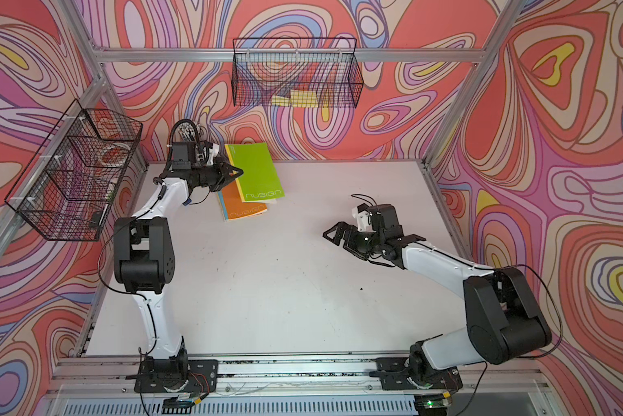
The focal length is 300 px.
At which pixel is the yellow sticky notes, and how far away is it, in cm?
(307, 99), 83.8 cm
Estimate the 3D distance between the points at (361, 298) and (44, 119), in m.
0.96
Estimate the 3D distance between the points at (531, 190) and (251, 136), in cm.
87.7
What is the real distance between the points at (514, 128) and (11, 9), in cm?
125.6
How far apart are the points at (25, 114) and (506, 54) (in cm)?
126.1
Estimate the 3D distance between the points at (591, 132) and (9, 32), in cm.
124.3
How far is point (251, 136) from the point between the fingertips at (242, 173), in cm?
29.4
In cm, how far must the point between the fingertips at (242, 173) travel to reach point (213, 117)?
30.5
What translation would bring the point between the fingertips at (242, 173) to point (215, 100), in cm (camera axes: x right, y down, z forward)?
-11.0, -26.5, 13.2
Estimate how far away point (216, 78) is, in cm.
98.8
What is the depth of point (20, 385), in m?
0.65
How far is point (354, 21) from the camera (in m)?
0.87
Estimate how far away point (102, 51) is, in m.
0.88
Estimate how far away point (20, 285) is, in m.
0.67
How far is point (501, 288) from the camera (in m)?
0.50
